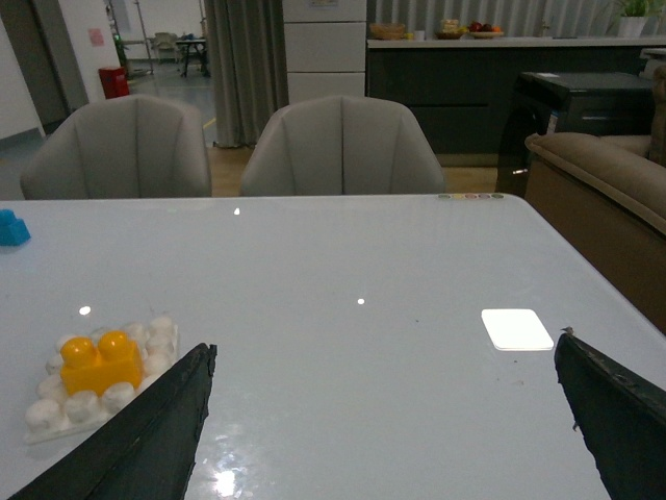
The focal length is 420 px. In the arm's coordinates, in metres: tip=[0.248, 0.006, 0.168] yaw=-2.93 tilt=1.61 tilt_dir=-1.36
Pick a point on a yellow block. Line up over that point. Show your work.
Yellow block: pixel (91, 369)
Where the gripper would land: below the picture
Offset right in the picture ≈ -0.236 m
Offset up in the picture ≈ 0.202 m
Picture right, in the arm's axes = (cos(yaw), sin(yaw)) = (cos(-2.93), sin(-2.93)) = (-0.978, -0.210)
Picture up, in the arm's axes = (-sin(yaw), cos(yaw)) = (0.210, -0.978)
Move = offset right × picture right + offset up × picture up = -0.236 × (-0.978, -0.210) + 0.202 × (0.210, -0.978) = (0.273, -0.148) m
Target = tip + move = (0.248, 0.006) + (0.273, -0.148) = (0.521, -0.142) m
Length of the move = √(0.273² + (-0.148)²) = 0.311 m
Lined up already (within 0.02 m)? 0.311 ≥ 0.02, so no
